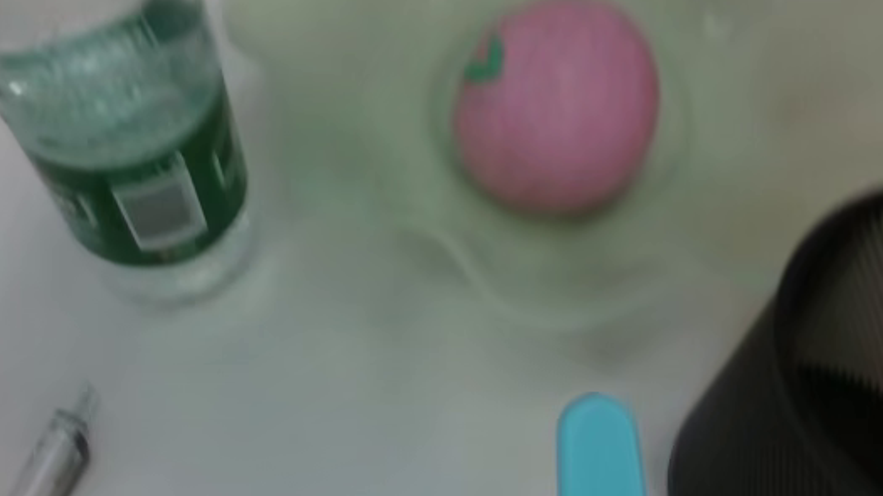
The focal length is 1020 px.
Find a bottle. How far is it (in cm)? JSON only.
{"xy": [123, 110], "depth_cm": 25.0}
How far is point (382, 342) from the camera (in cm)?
32.8
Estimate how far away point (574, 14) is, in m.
0.308
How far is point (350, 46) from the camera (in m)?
0.351
